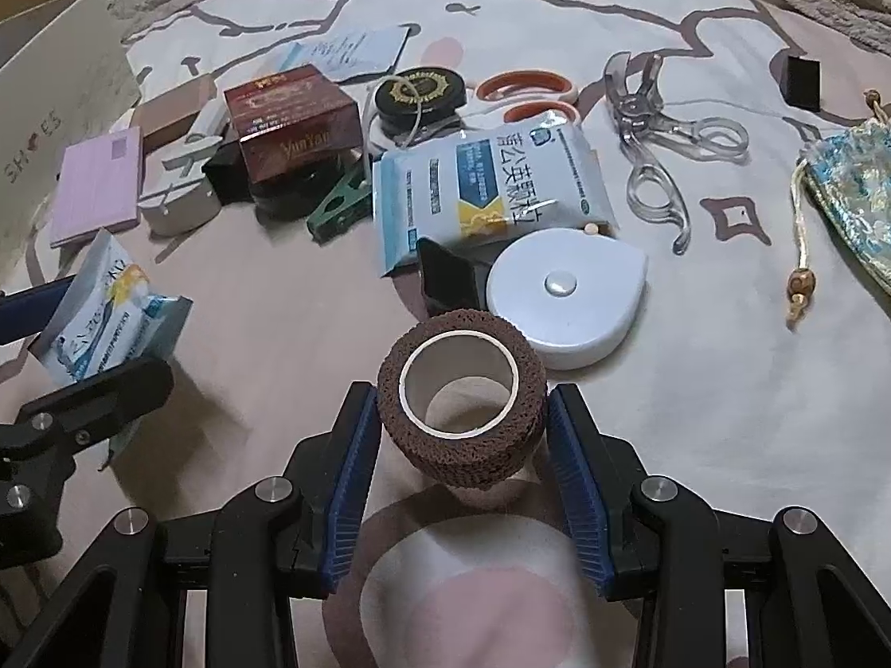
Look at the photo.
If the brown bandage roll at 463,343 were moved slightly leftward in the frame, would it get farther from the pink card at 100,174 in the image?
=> no
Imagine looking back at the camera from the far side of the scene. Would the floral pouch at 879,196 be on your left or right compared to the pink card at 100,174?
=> left
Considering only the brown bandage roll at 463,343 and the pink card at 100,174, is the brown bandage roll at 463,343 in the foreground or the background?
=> the foreground
